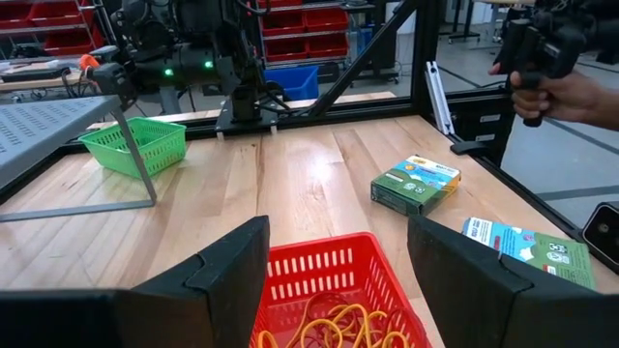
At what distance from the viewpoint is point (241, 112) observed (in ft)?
2.061

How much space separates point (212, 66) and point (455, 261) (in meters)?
0.420

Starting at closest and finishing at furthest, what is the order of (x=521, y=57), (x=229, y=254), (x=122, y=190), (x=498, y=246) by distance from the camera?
(x=229, y=254)
(x=498, y=246)
(x=521, y=57)
(x=122, y=190)

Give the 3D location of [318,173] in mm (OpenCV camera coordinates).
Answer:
(10, -5, 480)

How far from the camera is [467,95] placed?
27.08 inches

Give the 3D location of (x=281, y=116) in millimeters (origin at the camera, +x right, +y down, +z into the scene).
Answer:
(-63, -126, 655)

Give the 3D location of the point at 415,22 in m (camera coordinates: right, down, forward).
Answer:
(0.194, -0.289, 0.583)

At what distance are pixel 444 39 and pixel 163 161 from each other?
568.4cm

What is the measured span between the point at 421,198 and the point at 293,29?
155.64 inches

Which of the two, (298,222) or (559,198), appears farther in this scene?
(559,198)

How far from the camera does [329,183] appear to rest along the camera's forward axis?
1.493 ft

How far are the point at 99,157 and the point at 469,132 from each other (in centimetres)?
73.2

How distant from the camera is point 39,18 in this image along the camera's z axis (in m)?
3.394

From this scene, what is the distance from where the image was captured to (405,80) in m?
3.562

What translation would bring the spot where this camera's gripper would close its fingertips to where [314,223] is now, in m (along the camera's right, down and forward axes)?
(-0.007, 0.038, 0.269)

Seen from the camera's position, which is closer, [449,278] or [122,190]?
[449,278]

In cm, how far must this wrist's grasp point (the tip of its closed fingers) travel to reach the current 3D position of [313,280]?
18.5

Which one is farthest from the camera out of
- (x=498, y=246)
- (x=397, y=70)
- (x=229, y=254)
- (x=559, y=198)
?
(x=397, y=70)

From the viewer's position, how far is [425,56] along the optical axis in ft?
1.971

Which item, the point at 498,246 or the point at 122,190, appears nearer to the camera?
the point at 498,246

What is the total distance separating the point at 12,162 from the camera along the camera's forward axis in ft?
0.737

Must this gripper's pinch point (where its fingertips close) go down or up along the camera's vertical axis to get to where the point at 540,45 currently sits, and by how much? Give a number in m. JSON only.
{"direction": "up", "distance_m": 0.168}

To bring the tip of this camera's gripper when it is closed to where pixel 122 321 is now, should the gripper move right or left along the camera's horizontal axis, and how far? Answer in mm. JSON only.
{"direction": "left", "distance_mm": 33}

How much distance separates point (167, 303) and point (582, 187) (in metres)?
2.401

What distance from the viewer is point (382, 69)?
11.803 feet

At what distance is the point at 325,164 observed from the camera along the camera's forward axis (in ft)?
1.649

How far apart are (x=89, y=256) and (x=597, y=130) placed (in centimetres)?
328.1
